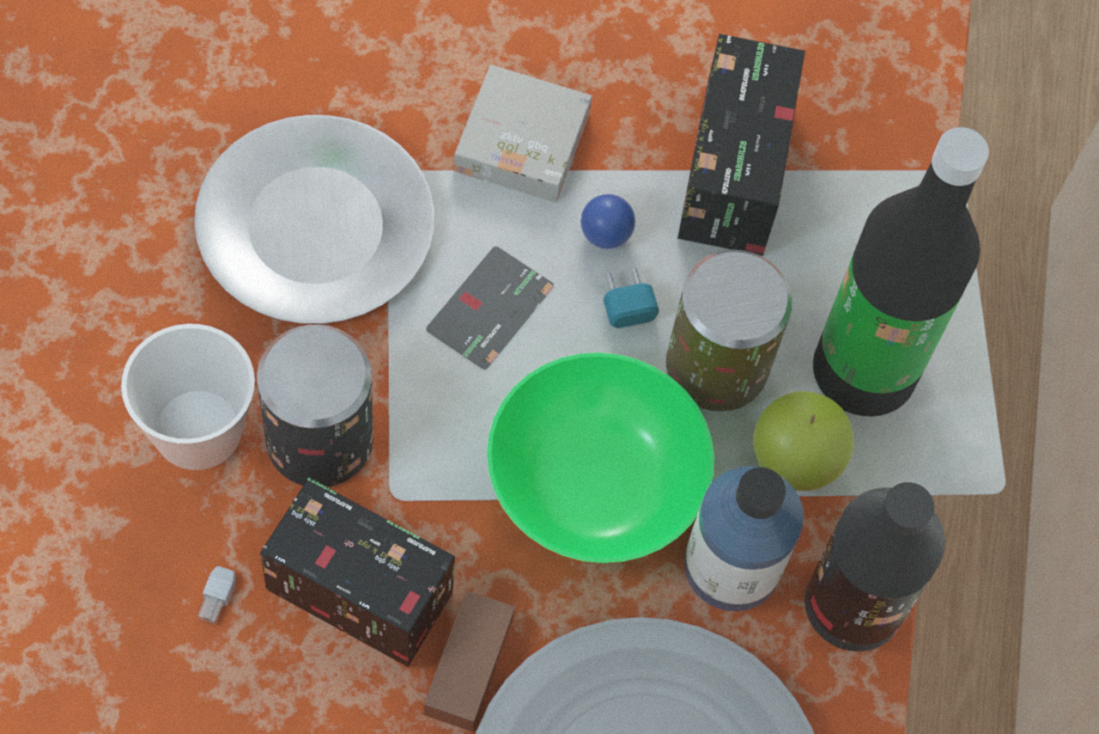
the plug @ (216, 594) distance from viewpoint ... 1.44 m.
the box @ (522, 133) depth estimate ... 1.59 m.
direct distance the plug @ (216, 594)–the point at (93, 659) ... 0.09 m.
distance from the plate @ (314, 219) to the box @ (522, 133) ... 0.16 m.
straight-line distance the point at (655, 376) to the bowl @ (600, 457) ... 0.07 m.
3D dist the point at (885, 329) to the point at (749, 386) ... 0.12 m.
